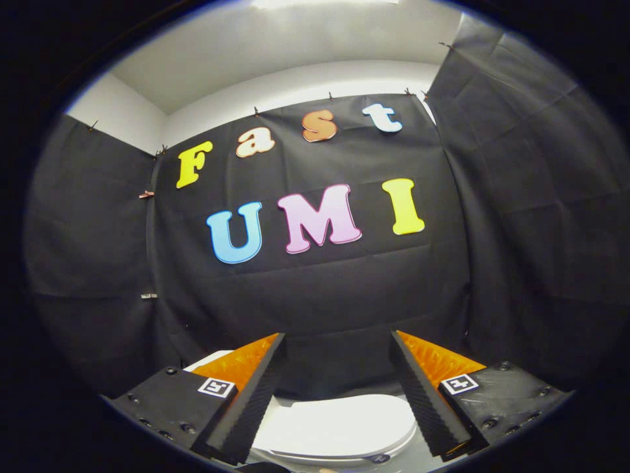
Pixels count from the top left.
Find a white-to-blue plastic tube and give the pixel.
I can't answer that: there isn't a white-to-blue plastic tube in the photo.
Find any booth wall and give the pixel.
(321, 289)
